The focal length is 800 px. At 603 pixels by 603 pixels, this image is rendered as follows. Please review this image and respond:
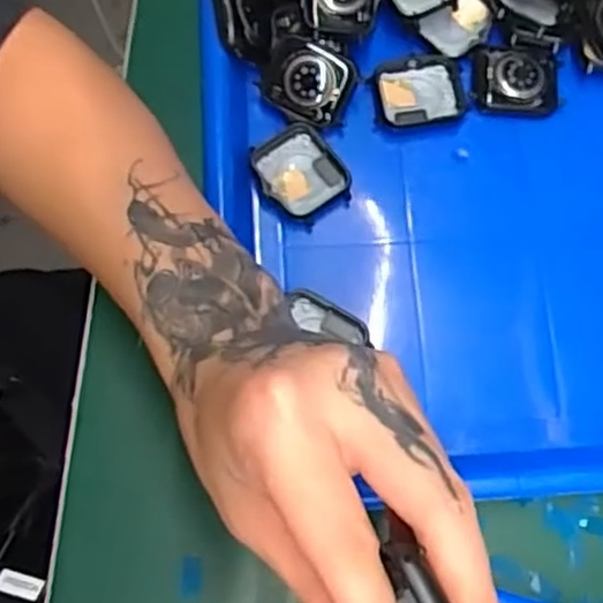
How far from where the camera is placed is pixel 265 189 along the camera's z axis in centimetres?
38.5

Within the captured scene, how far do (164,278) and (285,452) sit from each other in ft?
0.354

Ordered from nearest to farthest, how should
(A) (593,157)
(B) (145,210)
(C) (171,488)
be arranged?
(B) (145,210) < (C) (171,488) < (A) (593,157)

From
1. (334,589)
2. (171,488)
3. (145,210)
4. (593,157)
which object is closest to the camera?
(334,589)

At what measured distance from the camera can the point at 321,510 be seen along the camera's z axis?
20.8 centimetres

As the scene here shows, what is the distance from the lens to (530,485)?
331mm

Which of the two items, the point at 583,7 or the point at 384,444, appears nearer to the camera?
the point at 384,444

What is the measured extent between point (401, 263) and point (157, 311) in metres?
0.143

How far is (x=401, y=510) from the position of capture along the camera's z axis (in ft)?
0.693

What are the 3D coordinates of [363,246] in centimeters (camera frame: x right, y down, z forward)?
(3.0, -2.7, 38.6)

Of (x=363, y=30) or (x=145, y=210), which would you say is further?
(x=363, y=30)

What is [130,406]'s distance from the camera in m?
0.363

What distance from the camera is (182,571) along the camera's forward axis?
35.0 cm

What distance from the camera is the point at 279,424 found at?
0.695ft

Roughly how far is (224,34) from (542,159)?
0.169 metres

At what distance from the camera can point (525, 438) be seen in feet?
1.179

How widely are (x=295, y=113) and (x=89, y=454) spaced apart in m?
0.187

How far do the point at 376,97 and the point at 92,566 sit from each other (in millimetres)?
256

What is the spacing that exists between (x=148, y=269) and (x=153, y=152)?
6.1cm

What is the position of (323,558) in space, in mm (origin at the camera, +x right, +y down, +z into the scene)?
(6, 67, 208)

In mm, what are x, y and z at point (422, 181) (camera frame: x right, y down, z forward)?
(61, -60, 399)

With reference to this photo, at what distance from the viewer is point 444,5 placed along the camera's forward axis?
15.61 inches

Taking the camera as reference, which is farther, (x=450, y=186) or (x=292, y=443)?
(x=450, y=186)
